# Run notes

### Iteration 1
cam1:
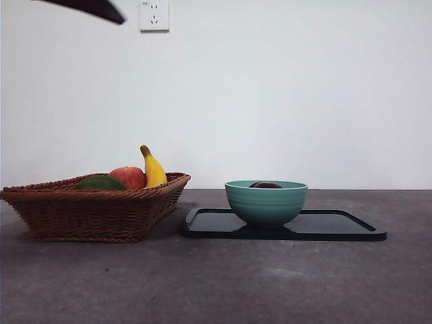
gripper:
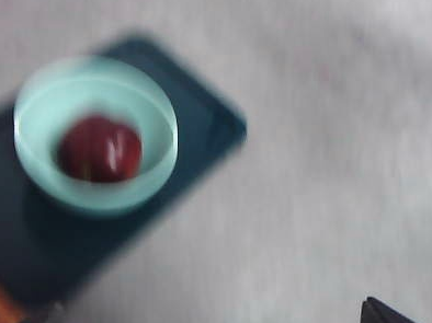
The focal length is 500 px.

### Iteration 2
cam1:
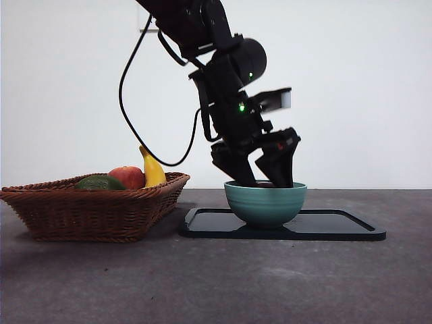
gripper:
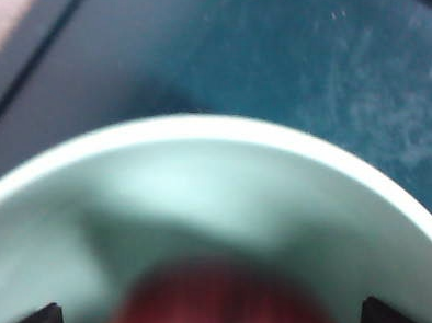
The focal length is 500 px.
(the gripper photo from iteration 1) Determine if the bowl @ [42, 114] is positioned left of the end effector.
Yes.

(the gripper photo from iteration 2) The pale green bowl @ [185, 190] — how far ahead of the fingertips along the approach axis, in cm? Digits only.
2.2

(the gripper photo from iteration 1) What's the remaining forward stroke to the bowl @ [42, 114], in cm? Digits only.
29.2

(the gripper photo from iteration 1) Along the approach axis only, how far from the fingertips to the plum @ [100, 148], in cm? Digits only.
26.5

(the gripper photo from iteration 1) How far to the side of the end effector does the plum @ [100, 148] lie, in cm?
left 8.8

